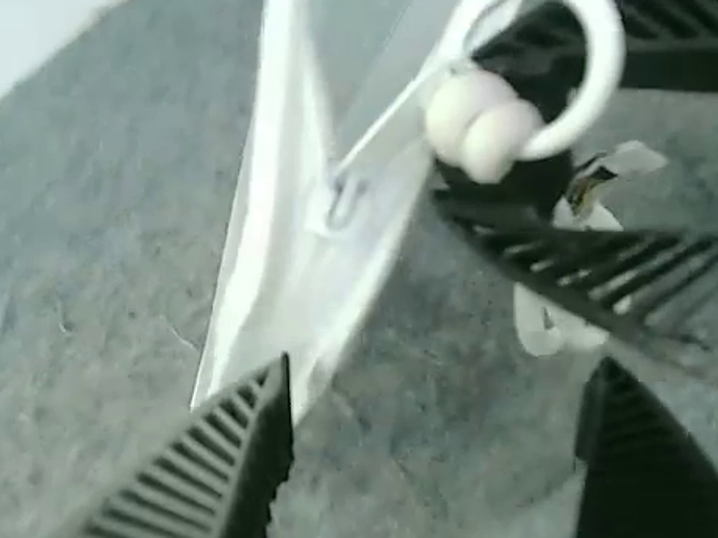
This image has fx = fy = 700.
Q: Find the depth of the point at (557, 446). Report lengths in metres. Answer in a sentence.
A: It's 0.249 meters away.
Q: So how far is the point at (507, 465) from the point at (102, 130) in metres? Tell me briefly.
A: Approximately 0.258 meters.
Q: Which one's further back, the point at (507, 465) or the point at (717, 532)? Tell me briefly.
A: Farther: the point at (507, 465)
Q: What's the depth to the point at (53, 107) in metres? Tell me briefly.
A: Roughly 0.381 meters.
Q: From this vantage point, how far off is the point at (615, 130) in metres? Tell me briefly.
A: Estimated at 0.296 meters.
